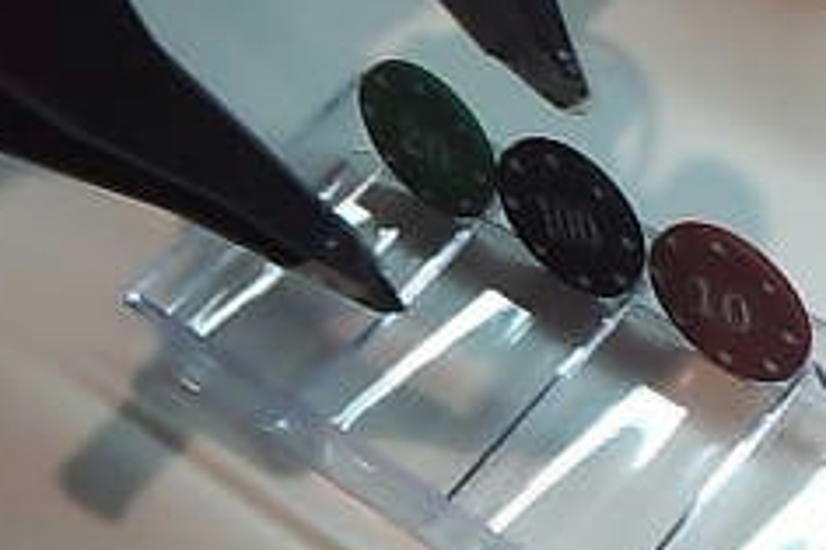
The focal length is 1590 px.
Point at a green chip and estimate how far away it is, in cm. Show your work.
Pixel: (435, 145)
Endpoints: (365, 75), (489, 199)
Size in the image = sqrt((489 - 365)^2 + (199 - 75)^2) = 175 px
Physical size ≈ 3.8 cm
Depth = focal length * physical size / size in the image = 1590 * 3.8 / 175 = 34.5 cm
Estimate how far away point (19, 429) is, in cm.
34.6
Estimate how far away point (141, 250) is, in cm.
36.8
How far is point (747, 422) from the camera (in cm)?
32.4
